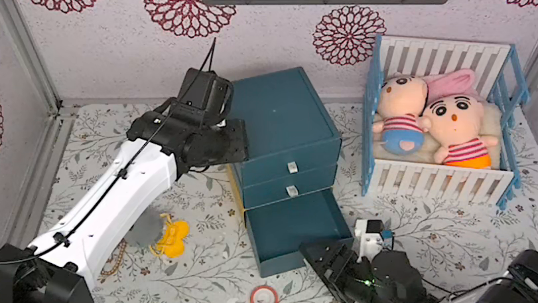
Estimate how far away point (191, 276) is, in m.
0.95
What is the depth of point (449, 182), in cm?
101.0
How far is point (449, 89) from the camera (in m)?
1.10
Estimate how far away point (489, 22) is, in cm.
113.1
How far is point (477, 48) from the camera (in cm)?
106.8
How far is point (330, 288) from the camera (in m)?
0.83
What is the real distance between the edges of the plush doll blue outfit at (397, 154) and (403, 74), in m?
0.17
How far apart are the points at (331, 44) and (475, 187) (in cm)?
45.6
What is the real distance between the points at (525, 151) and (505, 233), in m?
0.24
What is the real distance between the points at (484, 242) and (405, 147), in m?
0.25
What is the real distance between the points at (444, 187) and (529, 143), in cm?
29.8
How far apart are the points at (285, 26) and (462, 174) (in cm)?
50.2
